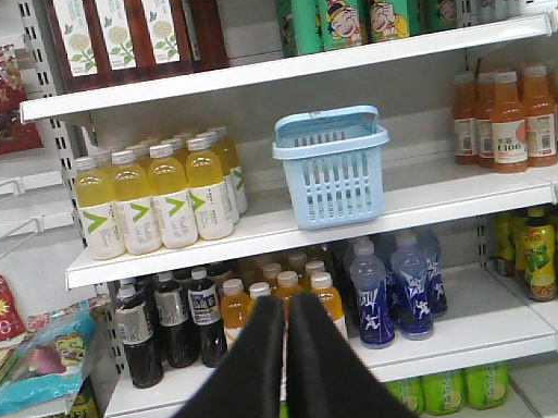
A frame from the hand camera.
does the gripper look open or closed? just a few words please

can't tell, only a dark blurry shape shows

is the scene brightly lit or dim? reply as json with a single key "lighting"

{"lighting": "bright"}

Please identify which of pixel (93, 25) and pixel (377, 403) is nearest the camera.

Pixel (377, 403)

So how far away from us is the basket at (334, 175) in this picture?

89.6 cm

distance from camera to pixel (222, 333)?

110.9 cm

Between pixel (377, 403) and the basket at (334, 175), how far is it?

82.6 cm

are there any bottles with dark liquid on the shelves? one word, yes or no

yes

